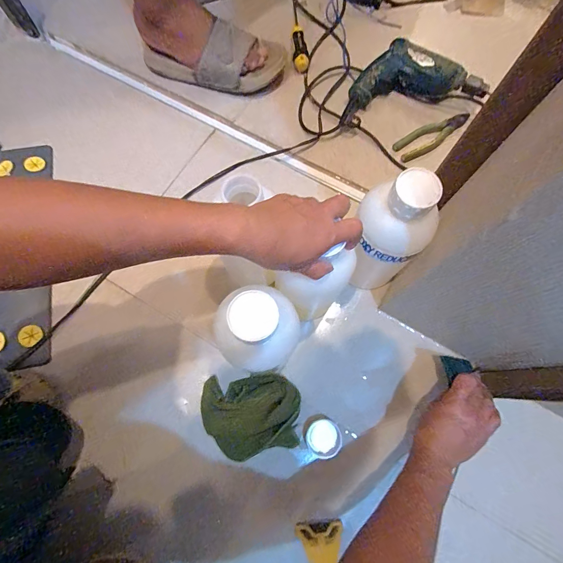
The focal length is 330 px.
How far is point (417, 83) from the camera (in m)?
0.630
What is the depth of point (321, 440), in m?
0.454
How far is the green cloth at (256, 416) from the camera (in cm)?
47.4
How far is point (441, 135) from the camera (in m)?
0.655
